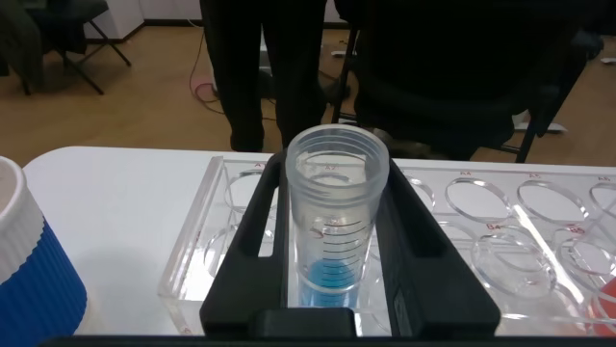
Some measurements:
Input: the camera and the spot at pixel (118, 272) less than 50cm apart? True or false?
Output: True
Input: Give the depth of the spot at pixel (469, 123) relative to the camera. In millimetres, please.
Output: 767mm
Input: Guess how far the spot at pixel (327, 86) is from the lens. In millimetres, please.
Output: 1951mm
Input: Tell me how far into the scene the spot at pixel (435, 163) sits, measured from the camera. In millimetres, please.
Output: 272mm
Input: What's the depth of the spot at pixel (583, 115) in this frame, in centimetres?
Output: 172.3cm
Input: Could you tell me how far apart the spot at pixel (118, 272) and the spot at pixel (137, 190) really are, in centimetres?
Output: 7.3cm
